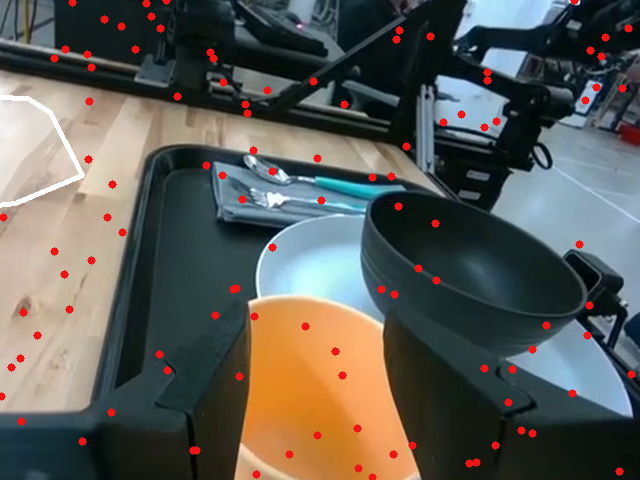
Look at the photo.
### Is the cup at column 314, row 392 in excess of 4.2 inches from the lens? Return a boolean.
true

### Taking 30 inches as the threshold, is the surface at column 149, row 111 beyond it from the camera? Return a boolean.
false

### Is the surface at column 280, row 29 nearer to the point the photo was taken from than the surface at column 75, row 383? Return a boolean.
false

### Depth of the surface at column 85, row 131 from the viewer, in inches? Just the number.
19.7

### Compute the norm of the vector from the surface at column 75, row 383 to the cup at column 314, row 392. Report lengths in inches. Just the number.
5.0

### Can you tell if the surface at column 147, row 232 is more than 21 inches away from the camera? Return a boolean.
false

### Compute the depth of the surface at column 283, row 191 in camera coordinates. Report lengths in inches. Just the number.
18.9

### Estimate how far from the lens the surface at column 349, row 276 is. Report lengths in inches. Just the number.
14.6

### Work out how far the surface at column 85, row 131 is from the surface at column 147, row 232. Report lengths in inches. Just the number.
9.1

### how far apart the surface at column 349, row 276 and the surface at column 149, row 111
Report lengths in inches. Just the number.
16.6

